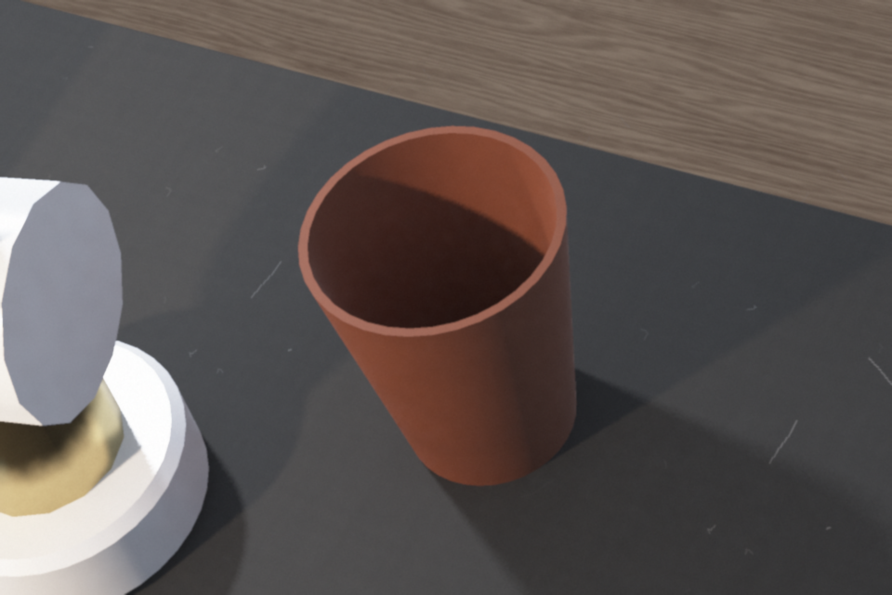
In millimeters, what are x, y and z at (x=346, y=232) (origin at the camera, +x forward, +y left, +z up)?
(684, 33, 21)

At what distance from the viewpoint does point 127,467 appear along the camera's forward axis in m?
0.704

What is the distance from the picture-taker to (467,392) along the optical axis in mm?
658

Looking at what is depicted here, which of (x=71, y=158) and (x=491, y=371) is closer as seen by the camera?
(x=491, y=371)

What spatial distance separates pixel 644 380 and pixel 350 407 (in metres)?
0.105

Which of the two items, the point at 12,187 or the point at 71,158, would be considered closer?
the point at 12,187

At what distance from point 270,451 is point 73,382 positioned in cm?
10.9

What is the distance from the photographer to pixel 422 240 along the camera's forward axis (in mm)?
708

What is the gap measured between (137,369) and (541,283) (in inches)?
6.69

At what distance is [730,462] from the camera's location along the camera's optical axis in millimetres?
697

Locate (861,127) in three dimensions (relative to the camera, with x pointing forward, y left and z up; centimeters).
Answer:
(199.4, -39.8, 16.2)

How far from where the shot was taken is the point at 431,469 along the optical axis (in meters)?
0.720

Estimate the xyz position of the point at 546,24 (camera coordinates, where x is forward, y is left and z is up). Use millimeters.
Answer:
(2172, -105, 284)

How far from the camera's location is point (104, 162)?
0.850 metres

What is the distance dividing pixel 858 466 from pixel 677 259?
0.365 feet

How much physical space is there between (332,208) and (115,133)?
0.213 m

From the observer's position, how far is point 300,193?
0.816 m

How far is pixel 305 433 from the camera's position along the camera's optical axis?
742mm

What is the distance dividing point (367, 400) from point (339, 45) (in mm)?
1506

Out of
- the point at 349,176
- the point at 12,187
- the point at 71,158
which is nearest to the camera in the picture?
the point at 12,187

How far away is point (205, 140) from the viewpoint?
2.775 feet

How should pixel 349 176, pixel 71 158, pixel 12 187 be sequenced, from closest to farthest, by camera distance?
pixel 12 187, pixel 349 176, pixel 71 158

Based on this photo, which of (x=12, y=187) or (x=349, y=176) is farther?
(x=349, y=176)
